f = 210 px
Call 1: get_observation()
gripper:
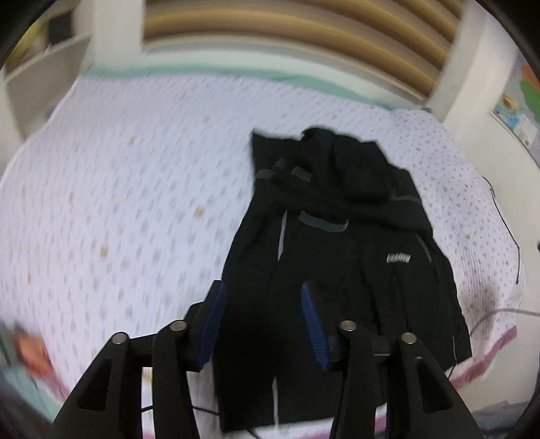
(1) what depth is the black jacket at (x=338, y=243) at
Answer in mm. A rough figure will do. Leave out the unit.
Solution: 351
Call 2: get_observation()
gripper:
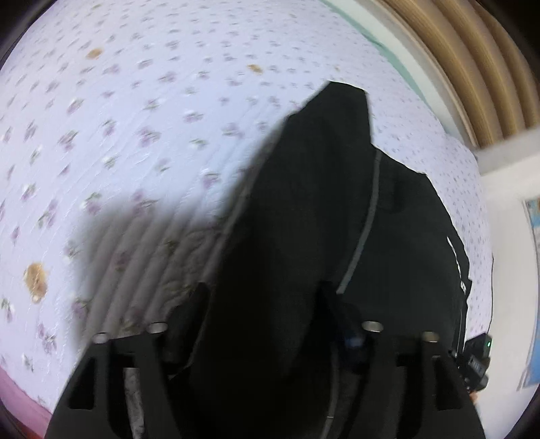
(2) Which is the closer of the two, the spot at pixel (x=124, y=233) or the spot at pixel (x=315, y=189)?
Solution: spot at pixel (x=124, y=233)
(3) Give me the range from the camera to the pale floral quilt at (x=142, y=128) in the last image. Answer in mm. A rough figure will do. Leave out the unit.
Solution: 125
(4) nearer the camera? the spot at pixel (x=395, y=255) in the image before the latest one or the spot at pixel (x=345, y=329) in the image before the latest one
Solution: spot at pixel (x=345, y=329) in the image before the latest one
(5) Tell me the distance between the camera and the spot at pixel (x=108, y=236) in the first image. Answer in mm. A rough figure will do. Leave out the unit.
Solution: 282
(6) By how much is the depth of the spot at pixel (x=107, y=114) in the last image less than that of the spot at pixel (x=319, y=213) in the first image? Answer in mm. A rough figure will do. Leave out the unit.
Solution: 274
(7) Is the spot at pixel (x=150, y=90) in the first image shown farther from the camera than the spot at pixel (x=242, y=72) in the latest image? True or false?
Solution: true
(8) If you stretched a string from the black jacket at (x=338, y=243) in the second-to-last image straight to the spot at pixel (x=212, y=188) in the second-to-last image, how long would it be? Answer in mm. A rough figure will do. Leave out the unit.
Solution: 252
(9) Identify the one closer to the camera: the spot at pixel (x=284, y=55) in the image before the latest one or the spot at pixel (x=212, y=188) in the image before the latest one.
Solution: spot at pixel (x=212, y=188) in the image before the latest one
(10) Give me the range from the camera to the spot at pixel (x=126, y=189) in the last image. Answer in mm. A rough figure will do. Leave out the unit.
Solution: 113
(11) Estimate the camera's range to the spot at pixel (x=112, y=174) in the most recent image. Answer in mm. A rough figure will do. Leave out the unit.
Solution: 109
